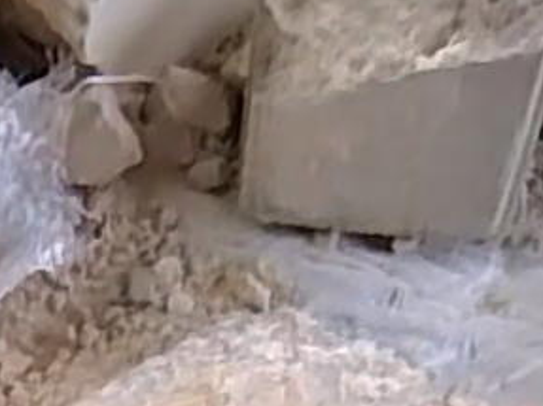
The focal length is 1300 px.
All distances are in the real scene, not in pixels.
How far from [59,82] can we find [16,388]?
0.122 meters

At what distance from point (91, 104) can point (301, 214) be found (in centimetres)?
9.2

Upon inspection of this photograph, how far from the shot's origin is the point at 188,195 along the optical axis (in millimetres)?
530

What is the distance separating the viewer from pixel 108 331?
19.37 inches

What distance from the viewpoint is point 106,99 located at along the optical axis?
505 millimetres

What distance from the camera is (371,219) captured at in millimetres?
506

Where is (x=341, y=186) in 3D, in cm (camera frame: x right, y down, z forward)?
(2.6, -0.6, 49.4)

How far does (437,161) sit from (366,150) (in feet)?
0.087

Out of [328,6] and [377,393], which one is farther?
[328,6]

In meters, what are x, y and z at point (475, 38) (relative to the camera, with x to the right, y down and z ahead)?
(0.071, -0.058, 0.472)

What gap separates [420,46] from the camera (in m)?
0.472

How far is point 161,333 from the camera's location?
1.608 feet

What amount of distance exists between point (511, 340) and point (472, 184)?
63 mm

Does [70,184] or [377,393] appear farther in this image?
[70,184]

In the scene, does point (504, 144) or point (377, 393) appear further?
point (504, 144)

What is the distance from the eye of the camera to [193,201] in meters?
0.528

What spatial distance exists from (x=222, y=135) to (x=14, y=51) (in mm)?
92

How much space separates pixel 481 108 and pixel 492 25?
2.9cm

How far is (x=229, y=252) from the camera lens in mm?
512

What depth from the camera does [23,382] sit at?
47.7cm

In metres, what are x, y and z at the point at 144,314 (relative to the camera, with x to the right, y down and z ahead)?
(-0.048, 0.043, 0.494)
